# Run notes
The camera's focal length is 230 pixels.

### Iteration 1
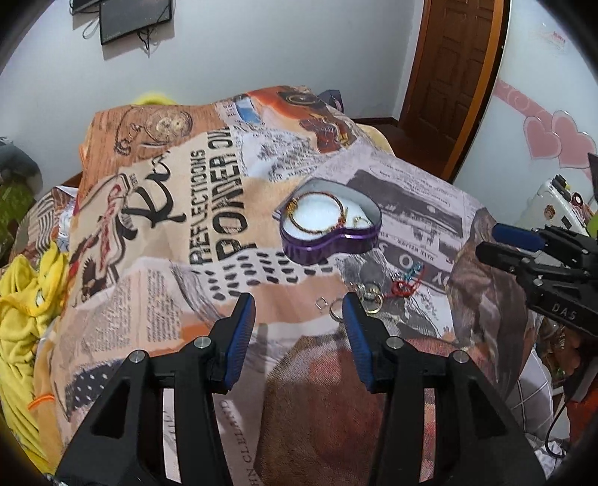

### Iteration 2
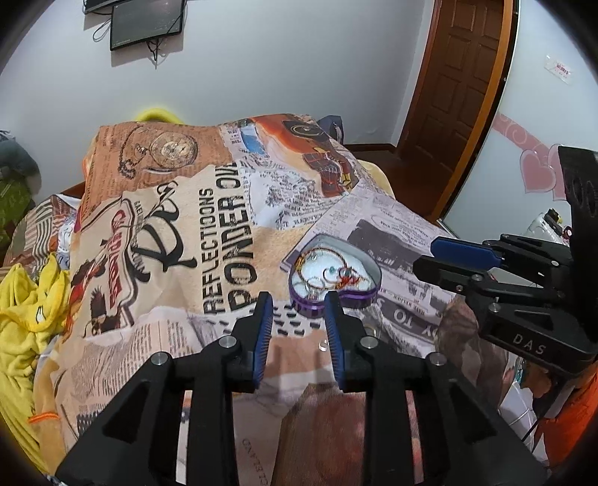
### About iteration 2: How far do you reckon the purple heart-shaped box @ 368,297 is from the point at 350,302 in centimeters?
2.1

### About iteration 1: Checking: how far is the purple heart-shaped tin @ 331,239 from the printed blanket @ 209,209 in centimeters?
14.3

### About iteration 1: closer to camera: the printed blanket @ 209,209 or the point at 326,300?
point at 326,300

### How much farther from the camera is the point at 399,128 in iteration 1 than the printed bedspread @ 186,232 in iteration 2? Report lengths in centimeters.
163.9

